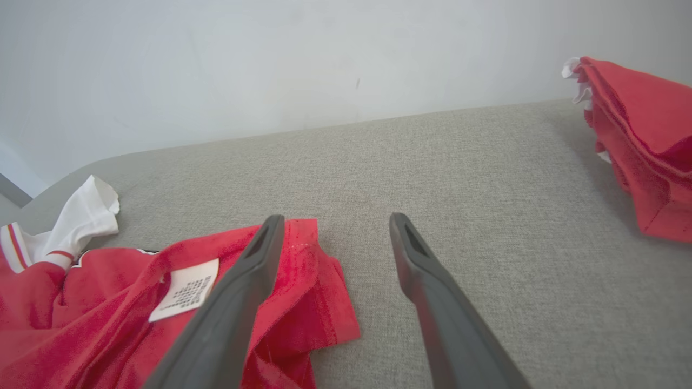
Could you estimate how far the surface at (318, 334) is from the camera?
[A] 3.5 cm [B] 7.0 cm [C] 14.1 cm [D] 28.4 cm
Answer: [C] 14.1 cm
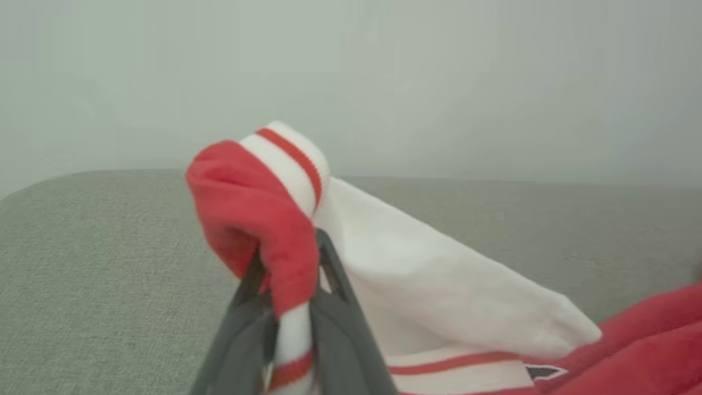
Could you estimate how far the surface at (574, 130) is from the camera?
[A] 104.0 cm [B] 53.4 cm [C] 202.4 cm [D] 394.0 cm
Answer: [B] 53.4 cm
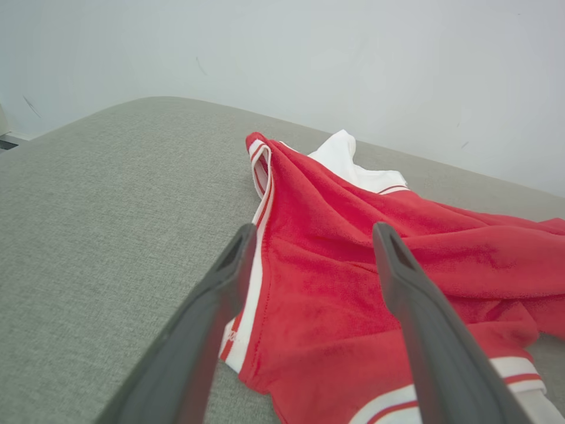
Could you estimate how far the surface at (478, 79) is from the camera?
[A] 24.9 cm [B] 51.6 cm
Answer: [B] 51.6 cm
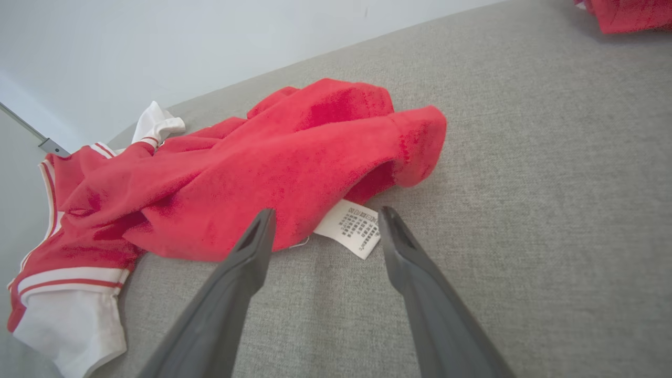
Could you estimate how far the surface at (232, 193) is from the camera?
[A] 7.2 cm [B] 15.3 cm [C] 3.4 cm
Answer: [B] 15.3 cm
